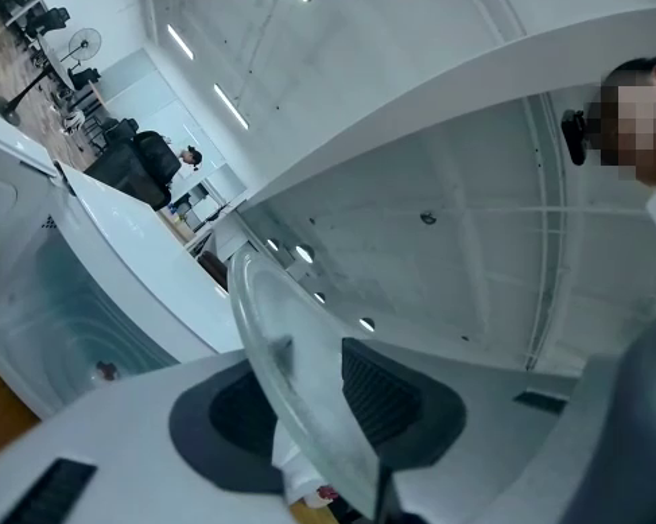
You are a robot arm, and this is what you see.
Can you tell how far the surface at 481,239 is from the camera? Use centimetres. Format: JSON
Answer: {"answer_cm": 206.7}
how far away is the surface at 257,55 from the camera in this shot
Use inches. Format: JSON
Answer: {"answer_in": 78.1}
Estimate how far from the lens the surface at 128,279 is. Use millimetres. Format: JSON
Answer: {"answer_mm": 113}
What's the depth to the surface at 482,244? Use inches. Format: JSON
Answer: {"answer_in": 82.5}
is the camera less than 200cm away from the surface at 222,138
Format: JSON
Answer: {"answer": false}
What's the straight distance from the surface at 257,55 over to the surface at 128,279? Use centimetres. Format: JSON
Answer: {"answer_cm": 364.7}
